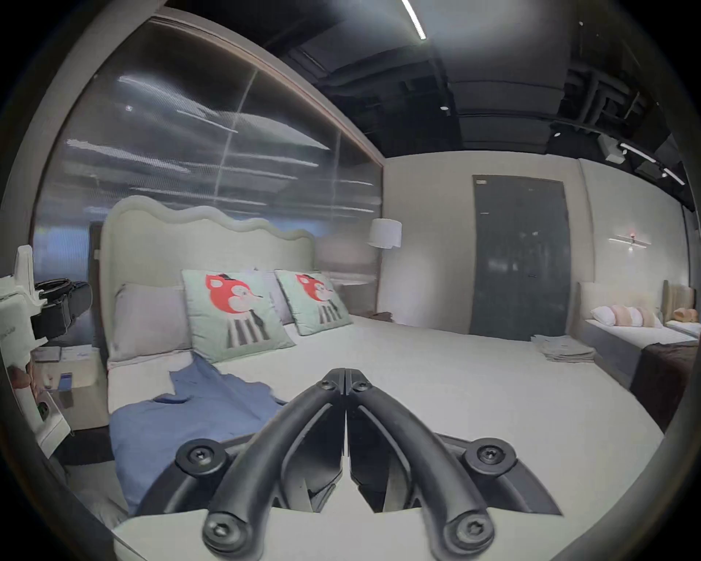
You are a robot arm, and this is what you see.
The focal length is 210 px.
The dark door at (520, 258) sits 2070 mm from the camera.
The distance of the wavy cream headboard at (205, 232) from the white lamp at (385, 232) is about 1757 mm.
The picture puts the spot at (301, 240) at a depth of 1610 mm.
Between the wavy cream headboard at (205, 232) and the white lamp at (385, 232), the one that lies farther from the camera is the white lamp.
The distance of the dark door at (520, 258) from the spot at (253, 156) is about 3060 mm.
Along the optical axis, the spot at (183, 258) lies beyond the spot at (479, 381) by 297 mm.
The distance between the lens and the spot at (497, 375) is 571 mm.
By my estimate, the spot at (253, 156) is 1197 mm from the camera.
